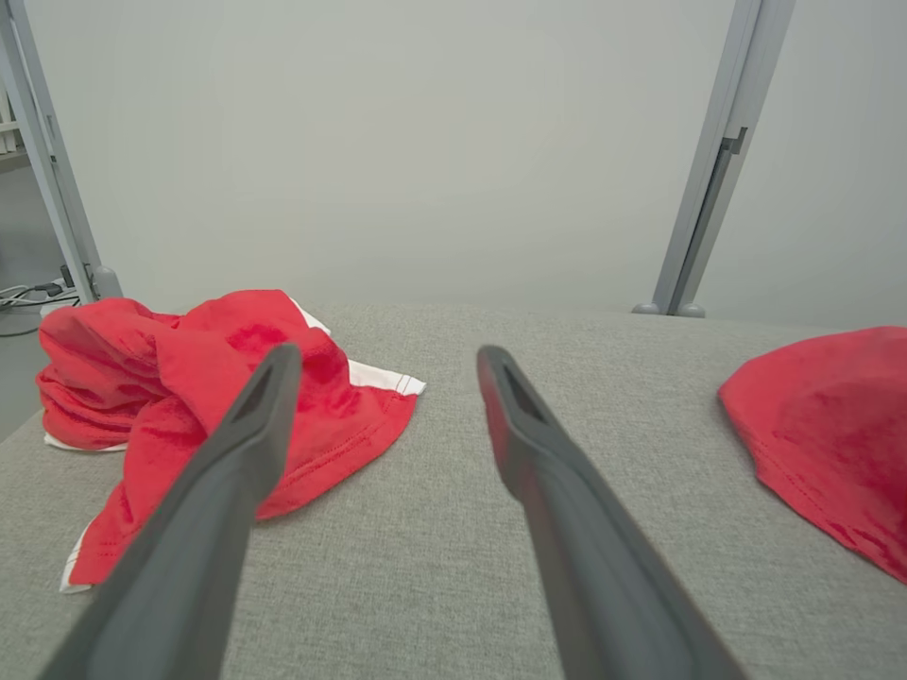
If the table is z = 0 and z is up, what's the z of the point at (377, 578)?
0 mm.

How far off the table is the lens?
212 mm.

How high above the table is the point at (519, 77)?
170 mm.

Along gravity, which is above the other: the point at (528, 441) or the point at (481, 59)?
The point at (481, 59).

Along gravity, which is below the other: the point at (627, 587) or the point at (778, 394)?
The point at (778, 394).

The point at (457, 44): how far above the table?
210 mm.

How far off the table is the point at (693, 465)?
0 mm.

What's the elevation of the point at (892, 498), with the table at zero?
16 mm.

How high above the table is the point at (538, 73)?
175 mm.

